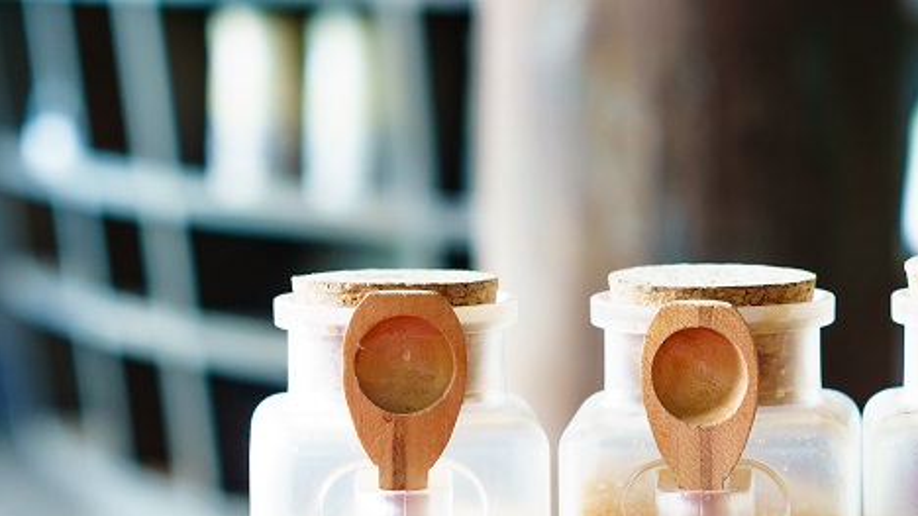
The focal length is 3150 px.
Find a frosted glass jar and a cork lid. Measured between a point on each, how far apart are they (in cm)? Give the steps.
Frosted glass jar: at (777, 489), depth ≈ 68.4 cm
Cork lid: at (395, 281), depth ≈ 69.3 cm
Gap across the image ≈ 9.6 cm
Depth gap = 69.3 - 68.4 = 0.9 cm
Straight-line distance = √(gap across the image² + depth gap²) = √(9.6² + 0.9²) = 9.6 cm
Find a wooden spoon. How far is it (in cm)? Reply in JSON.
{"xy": [403, 428], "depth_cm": 67.3}
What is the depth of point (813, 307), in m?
0.695
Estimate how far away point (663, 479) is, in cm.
68.6
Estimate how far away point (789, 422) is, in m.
0.687
